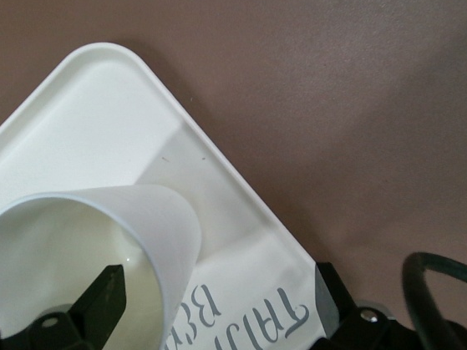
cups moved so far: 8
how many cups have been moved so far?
8 cups
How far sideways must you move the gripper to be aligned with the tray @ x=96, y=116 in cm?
7.5 centimetres left.
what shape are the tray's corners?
rounded
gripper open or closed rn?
open, jaws apart
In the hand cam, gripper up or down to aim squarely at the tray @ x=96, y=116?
Up.
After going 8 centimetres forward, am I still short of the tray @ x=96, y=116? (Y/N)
N.
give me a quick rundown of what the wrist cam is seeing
A white cup sits at the lower left, over a white tray with grey lettering on it. The tray is on a plain brown surface, and black gripper parts show along the bottom edge. A black cable loops in at the lower right.
